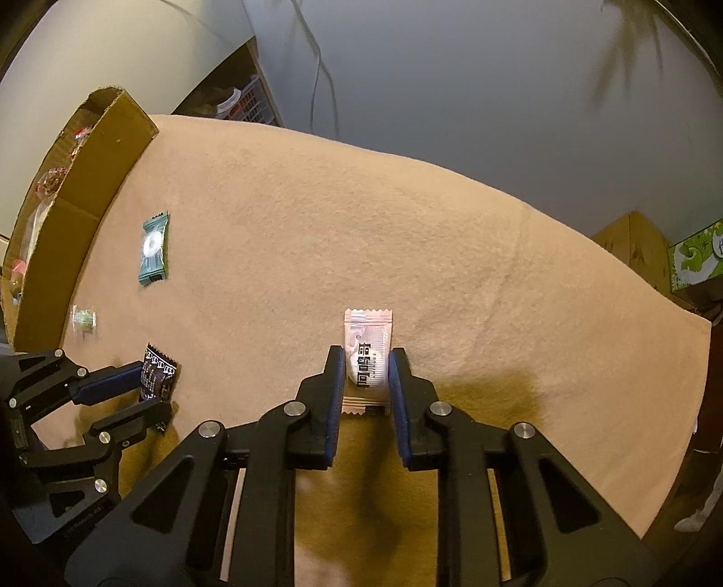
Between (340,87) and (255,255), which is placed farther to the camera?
(340,87)

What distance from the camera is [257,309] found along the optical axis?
0.437ft

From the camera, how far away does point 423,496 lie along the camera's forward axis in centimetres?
10.7

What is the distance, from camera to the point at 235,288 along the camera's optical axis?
0.447 feet

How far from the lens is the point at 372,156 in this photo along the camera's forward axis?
0.499 ft

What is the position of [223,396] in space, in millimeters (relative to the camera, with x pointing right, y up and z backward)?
(-73, -58, -124)

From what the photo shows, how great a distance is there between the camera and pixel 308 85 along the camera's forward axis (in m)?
0.541

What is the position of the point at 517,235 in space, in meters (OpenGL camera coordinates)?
(0.085, 0.027, -0.135)

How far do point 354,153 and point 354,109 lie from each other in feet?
1.780

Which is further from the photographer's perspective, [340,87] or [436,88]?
[340,87]

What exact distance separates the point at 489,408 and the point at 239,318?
133 mm

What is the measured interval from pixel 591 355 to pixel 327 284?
15.5 centimetres

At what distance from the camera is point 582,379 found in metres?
0.114

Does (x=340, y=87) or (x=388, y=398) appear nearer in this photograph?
(x=388, y=398)

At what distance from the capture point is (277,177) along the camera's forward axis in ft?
0.490

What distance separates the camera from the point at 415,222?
139mm

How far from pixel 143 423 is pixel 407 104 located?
642 millimetres

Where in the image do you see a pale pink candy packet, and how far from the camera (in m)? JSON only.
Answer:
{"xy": [367, 348], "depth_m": 0.121}
